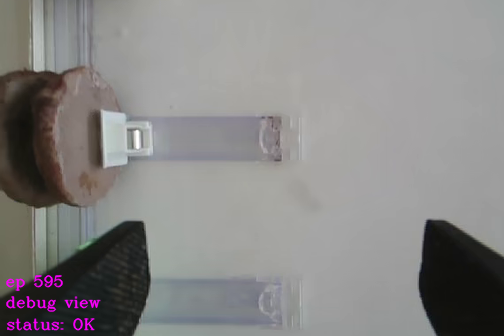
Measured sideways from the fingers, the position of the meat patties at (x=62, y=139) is 12.9 cm left.
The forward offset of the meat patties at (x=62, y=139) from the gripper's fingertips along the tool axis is 13.7 cm.
